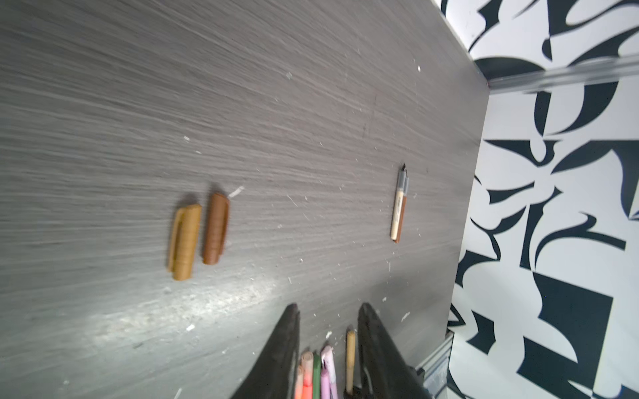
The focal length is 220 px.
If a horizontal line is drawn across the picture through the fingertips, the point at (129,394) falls below it.
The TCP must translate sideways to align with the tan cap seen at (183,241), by 4.4 in left.
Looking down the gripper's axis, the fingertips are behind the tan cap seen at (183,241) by 3.1 in.
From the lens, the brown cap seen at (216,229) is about 7.5 in away.
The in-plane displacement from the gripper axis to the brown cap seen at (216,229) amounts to 3.6 in left and 1.0 in down.
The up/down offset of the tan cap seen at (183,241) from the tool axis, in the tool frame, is 1.0 in down.
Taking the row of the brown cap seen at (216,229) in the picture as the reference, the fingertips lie below it.
